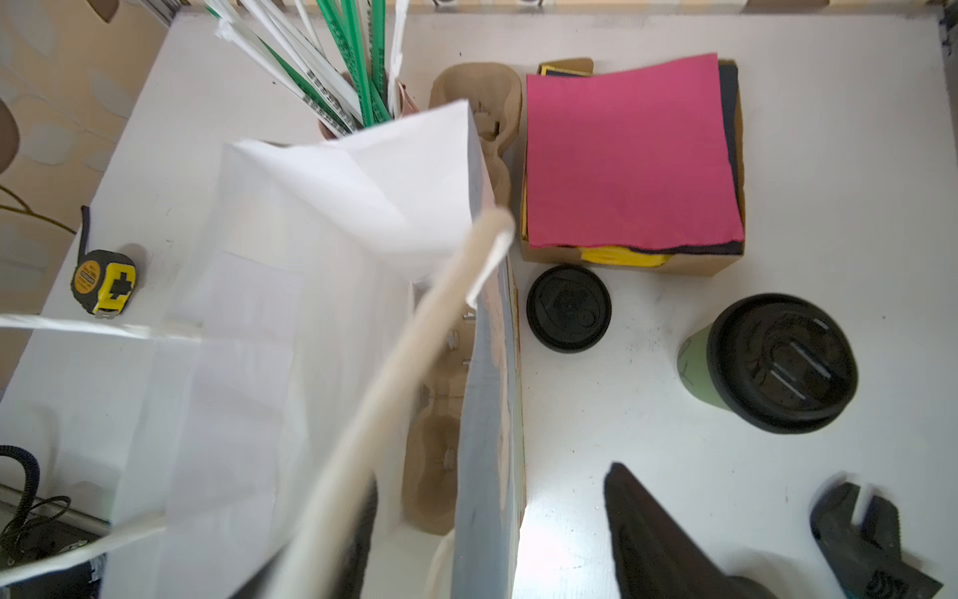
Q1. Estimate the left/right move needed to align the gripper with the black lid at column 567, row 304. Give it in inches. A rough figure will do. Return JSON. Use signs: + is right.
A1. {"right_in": 3}

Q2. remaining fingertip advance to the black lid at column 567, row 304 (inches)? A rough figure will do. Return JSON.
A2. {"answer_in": 10}

